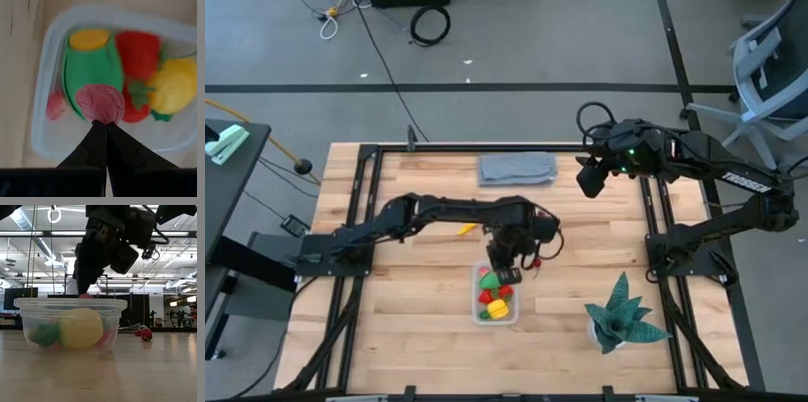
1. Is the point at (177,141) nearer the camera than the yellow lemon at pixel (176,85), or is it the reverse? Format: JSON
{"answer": "yellow lemon at pixel (176,85)"}
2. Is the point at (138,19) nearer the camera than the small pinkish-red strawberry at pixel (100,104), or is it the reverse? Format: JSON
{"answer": "small pinkish-red strawberry at pixel (100,104)"}
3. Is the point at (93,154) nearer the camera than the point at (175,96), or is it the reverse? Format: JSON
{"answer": "point at (93,154)"}
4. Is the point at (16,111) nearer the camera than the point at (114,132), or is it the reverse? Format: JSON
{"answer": "point at (114,132)"}
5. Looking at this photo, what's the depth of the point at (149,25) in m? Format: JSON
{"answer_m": 0.169}
